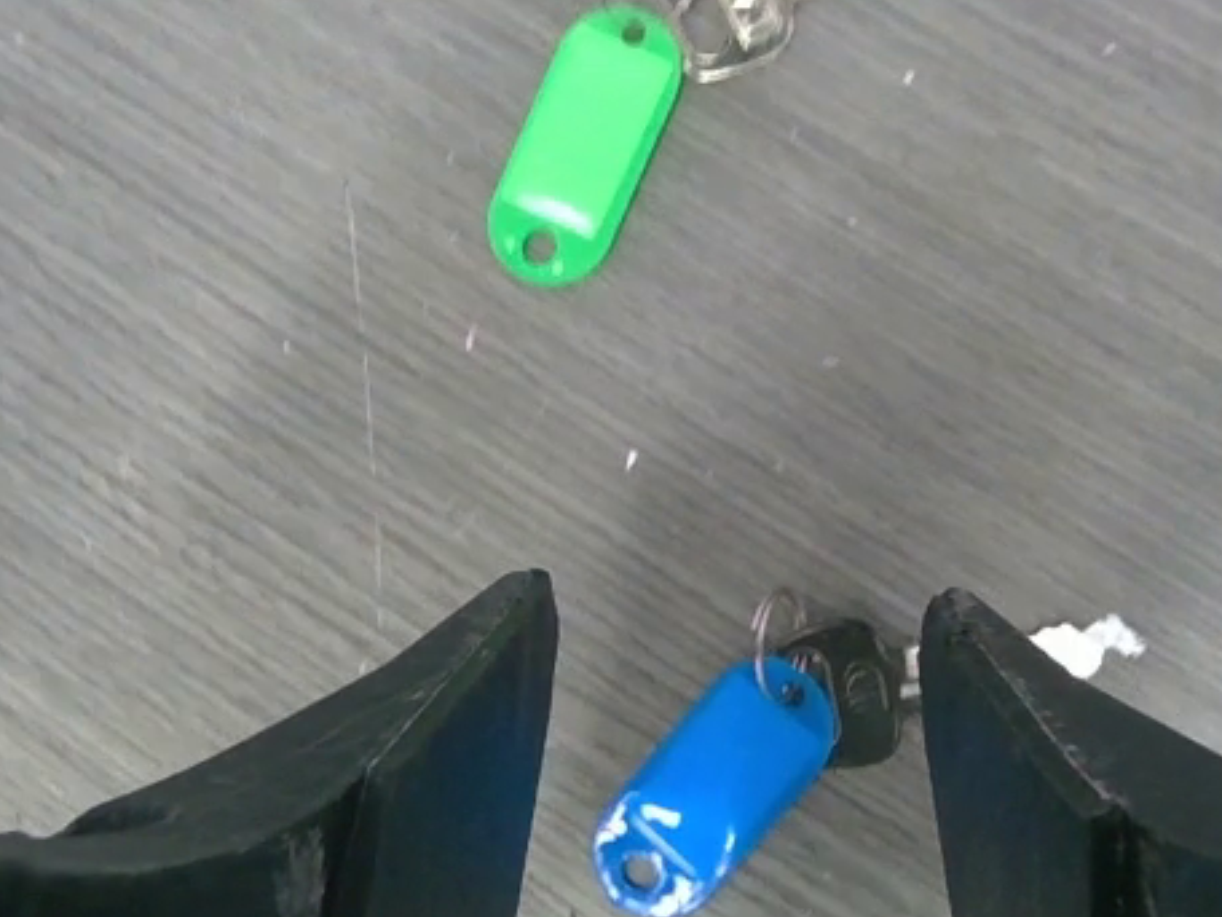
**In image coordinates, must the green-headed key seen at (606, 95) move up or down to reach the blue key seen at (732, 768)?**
down

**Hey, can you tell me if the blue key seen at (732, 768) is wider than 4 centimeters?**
no

